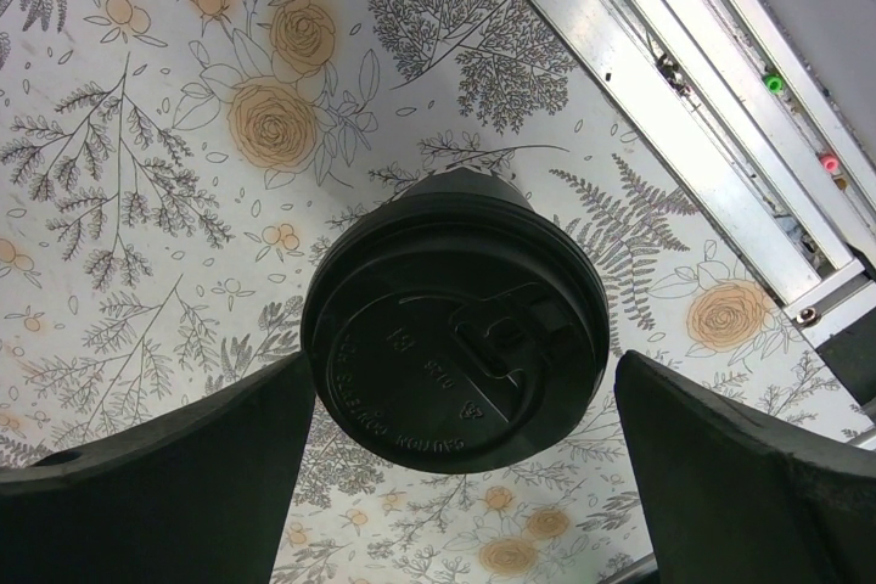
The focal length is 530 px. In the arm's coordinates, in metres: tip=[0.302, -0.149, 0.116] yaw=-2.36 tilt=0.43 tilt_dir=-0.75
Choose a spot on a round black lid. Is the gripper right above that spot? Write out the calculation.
Round black lid: at (455, 313)
Going straight down, the gripper lands at: (463, 362)
Gap right in the image: about -0.001 m
Gap up in the image: about 0.018 m
Image right, in the arm's axes = (cos(yaw), sin(yaw)) = (cos(-2.36), sin(-2.36)) = (-0.710, -0.704)
Image up, in the arm's axes = (-sin(yaw), cos(yaw)) = (0.704, -0.710)
Move = gap right * image right + gap up * image up = -0.001 * (-0.710, -0.704) + 0.018 * (0.704, -0.710) = (0.013, -0.012) m
Target = tip + move = (0.302, -0.149) + (0.013, -0.012) = (0.315, -0.161) m
Length of the move = sqrt(0.013^2 + (-0.012)^2) = 0.018 m
Lined up (within 0.02 m)? 0.018 < 0.02, so yes
